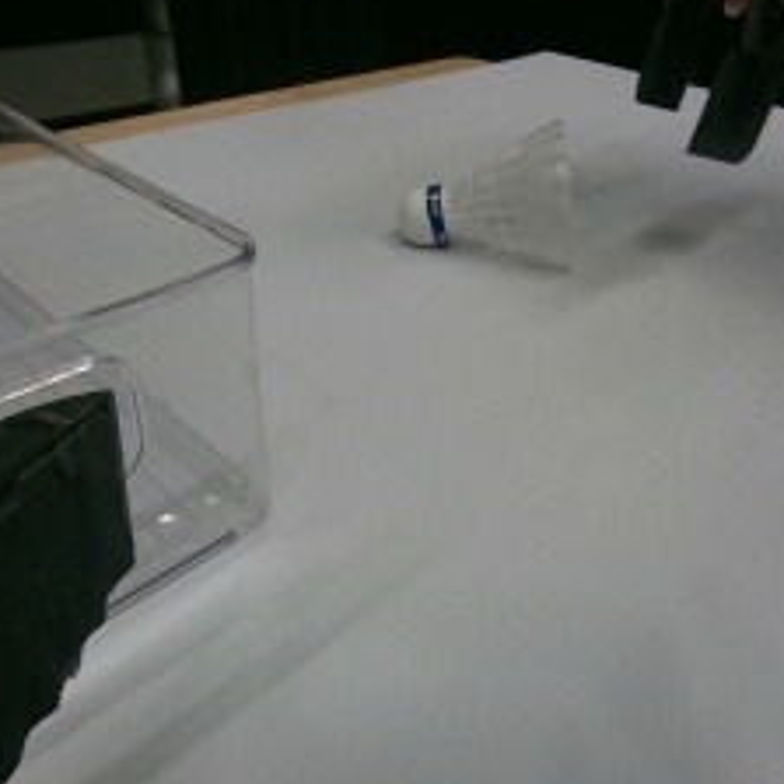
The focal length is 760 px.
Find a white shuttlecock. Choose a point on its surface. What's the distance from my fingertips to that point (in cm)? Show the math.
Where the fingertips would meet: at (495, 446), depth: about 11.4 cm
White shuttlecock: at (498, 211), depth: about 33.5 cm
Ahead = object depth - fingertip depth = 33.5 - 11.4 = 22.1 cm
Right of the fingertips: about 2.0 cm
Down from the fingertips: about -8.9 cm
Straight-line distance = sqrt(ahead^2 + right^2 + down^2) = sqrt(22.1^2 + 2.0^2 + (-8.9)^2) = 23.9 cm
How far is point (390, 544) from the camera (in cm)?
20.3
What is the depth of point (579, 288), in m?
0.327
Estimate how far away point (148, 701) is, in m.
0.162
